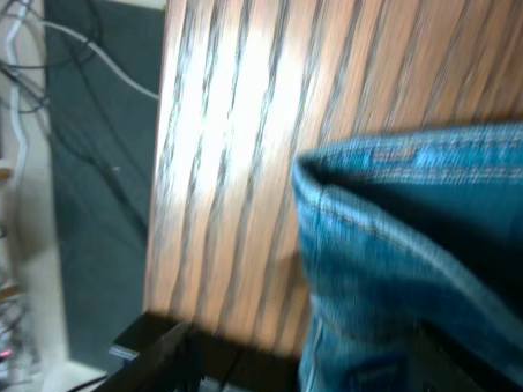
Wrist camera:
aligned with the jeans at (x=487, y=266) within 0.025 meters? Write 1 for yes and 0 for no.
0
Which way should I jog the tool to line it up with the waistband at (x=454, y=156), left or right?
The answer is right.
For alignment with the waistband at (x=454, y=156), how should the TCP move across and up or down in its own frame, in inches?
The gripper should go 1.5 inches right and 1.7 inches up.
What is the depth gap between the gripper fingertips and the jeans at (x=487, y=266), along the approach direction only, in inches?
Estimated 0.5 inches.
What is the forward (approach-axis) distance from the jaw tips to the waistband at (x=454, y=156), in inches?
About 0.8 inches along the axis.
